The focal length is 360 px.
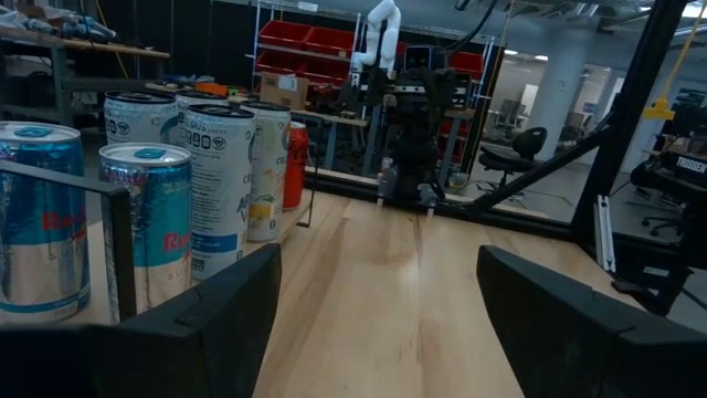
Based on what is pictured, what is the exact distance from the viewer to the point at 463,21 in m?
4.25

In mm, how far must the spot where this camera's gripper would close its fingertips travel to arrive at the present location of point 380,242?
476

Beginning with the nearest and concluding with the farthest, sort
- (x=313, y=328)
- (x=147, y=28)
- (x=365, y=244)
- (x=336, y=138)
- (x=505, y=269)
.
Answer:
(x=505, y=269) → (x=313, y=328) → (x=365, y=244) → (x=336, y=138) → (x=147, y=28)

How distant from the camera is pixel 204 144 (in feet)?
0.94

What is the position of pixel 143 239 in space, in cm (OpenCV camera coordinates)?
(-13.4, 2.3, 22.3)

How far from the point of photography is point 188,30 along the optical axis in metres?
4.08

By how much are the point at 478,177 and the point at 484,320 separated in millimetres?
3826

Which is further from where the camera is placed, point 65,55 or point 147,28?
point 147,28

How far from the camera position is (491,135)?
14.872 ft

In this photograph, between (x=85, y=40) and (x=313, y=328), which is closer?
(x=313, y=328)

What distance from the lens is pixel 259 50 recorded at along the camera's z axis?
3.83m

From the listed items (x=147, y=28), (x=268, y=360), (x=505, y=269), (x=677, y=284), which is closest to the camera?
(x=505, y=269)

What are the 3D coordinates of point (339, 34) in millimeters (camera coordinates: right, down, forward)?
(-165, -1729, 3672)

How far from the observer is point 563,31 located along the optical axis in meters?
4.26

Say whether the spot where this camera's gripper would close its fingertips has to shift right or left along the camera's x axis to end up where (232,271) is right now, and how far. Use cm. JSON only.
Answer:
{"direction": "left", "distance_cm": 3.9}

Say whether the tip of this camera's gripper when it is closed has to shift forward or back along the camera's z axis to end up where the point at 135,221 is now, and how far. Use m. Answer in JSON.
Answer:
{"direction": "forward", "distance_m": 0.108}

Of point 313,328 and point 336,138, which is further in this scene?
point 336,138

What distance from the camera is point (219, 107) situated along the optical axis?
0.31m

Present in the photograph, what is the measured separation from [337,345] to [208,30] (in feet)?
15.05

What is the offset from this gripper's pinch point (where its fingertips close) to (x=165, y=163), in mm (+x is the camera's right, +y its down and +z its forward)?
(-129, -44, 112)

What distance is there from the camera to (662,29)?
61.2 centimetres

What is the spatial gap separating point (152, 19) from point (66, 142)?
15.992 feet

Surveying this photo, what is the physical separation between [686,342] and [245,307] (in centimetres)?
7.5

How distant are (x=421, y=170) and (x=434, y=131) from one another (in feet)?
0.30

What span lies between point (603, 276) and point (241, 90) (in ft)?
12.56

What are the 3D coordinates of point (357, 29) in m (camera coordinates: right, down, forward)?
(0.017, -1.775, 3.650)

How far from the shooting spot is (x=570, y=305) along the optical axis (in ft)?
0.23
